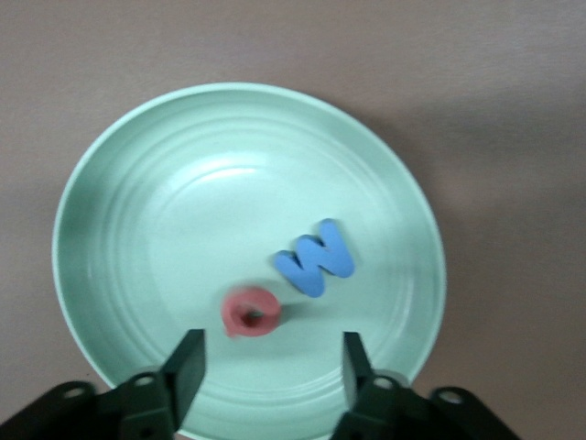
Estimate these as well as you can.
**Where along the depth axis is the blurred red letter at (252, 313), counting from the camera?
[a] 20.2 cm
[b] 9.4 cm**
a

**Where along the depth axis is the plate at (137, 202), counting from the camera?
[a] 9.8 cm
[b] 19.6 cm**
b

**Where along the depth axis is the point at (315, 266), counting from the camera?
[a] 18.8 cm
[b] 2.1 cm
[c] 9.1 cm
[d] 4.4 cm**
a

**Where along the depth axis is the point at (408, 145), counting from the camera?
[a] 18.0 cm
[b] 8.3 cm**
a

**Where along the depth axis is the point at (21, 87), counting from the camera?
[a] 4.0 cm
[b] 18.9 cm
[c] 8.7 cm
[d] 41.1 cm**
b

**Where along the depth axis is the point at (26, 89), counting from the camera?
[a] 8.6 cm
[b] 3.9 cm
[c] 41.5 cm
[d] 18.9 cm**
d

